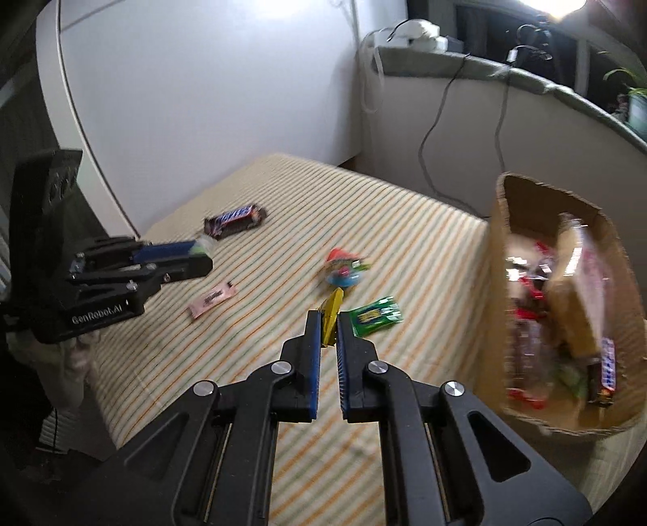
checking depth order, point x=537, y=209 or point x=157, y=220 nearer the camera? Reply in plain English.

Of point x=537, y=209 and point x=157, y=220, the lower depth value goes to point x=537, y=209.

i need the depth for point x=280, y=305
Reply in plain English.

In camera coordinates, point x=280, y=305 has a depth of 21.3 centimeters.

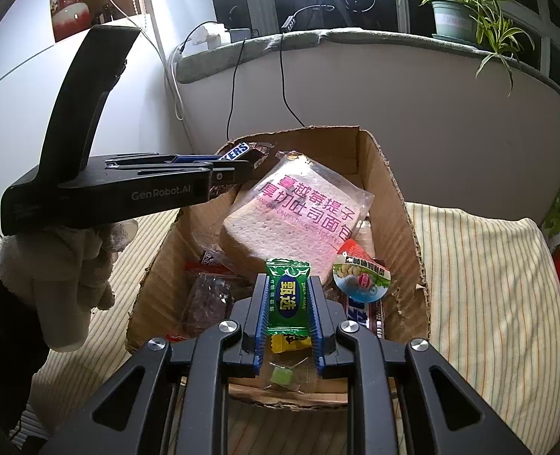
checking depth order, point x=124, y=89 or point x=283, y=261 nearer the camera? Reply in plain English.

Of point x=124, y=89 and point x=283, y=261, the lower depth value goes to point x=283, y=261.

i need the depth for point x=279, y=266
Reply in plain English.

In camera coordinates, point x=279, y=266 has a depth of 12.3 centimeters.

